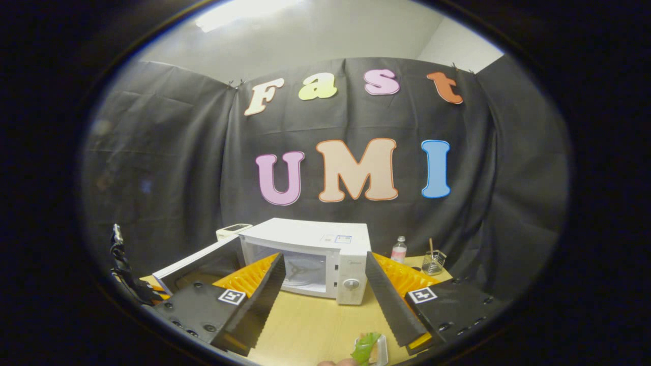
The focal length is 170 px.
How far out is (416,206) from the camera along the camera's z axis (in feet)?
2.209

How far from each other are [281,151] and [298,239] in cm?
54.3

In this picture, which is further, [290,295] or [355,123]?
[355,123]

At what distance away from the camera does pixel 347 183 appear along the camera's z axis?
2.450 ft

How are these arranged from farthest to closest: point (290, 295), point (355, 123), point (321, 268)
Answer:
point (355, 123) → point (321, 268) → point (290, 295)

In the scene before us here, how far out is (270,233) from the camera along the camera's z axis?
19.65 inches

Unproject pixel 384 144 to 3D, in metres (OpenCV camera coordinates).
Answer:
(0.269, -0.223, 0.697)

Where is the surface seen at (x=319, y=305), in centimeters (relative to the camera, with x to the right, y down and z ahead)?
(-2.0, 43.7, 39.6)

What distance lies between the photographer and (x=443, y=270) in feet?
1.604

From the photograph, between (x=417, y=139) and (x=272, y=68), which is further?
(x=272, y=68)

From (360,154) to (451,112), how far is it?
1.921 feet

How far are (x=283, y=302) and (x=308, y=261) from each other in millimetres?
245

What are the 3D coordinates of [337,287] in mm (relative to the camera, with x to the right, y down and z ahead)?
(33, 323, 381)

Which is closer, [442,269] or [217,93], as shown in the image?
[442,269]

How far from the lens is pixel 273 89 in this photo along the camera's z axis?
0.821 metres

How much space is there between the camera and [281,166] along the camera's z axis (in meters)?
0.805

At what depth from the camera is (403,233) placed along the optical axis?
0.692 metres

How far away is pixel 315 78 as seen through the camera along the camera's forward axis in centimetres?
75.6

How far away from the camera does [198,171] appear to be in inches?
30.27

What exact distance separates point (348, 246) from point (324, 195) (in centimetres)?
39.8

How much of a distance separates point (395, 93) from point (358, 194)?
0.635m

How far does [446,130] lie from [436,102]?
0.186 metres

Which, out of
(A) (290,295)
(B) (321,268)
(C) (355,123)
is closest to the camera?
(A) (290,295)
